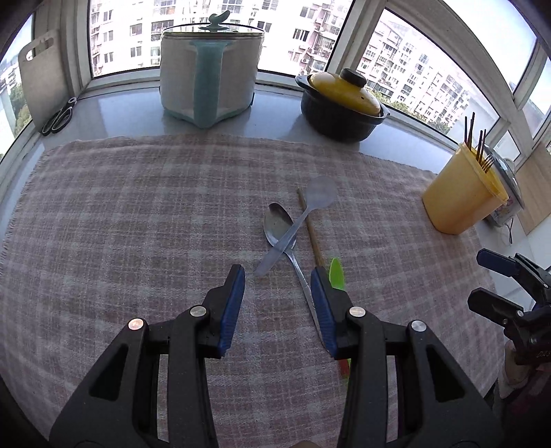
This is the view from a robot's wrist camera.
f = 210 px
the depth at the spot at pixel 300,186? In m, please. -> approximately 0.270 m
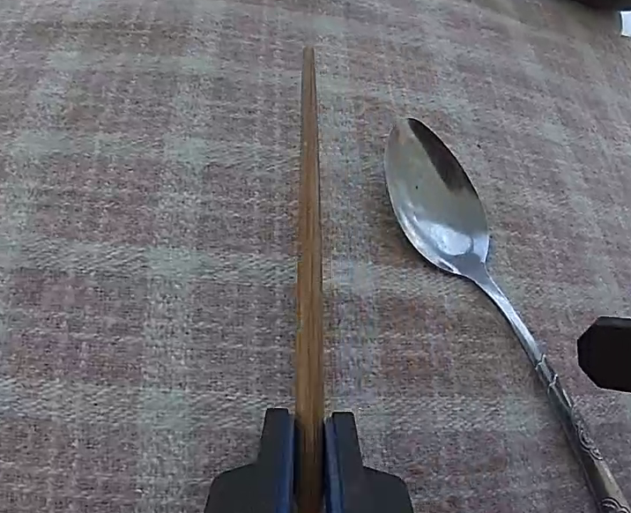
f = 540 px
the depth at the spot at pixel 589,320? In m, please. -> approximately 0.168 m
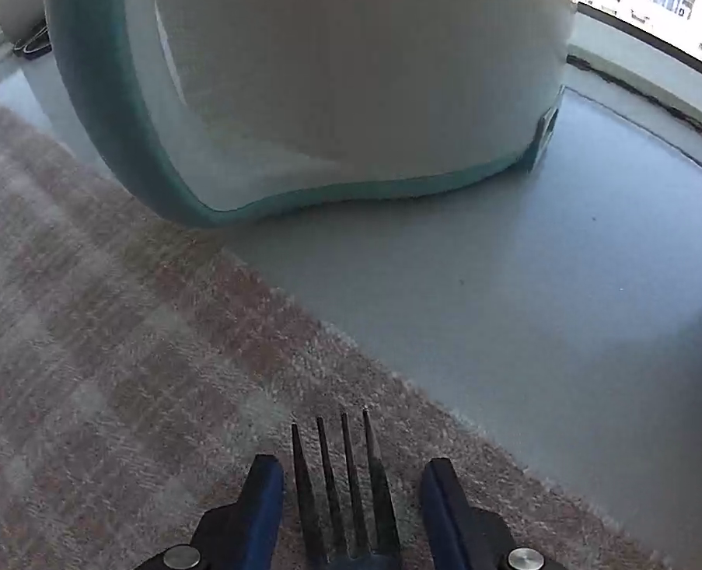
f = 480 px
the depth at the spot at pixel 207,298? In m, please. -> approximately 0.154 m
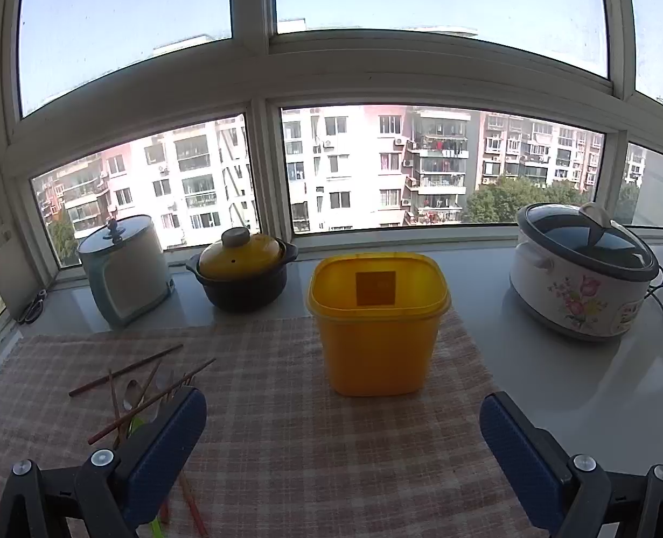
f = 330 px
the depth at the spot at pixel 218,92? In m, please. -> approximately 0.516 m
